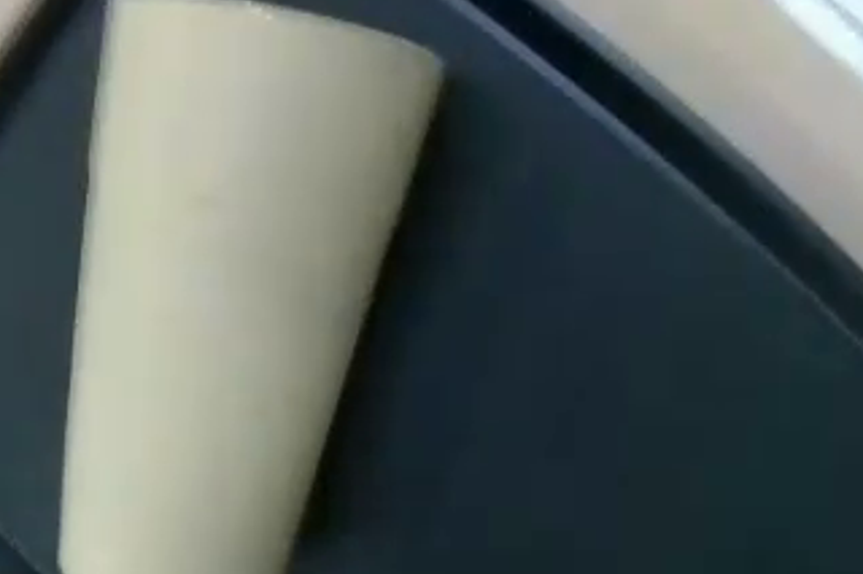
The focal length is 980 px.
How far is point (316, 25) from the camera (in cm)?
20.1
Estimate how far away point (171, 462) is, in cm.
23.7
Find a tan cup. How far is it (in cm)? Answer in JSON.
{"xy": [257, 130], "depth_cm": 20.8}
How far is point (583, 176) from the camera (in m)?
0.263
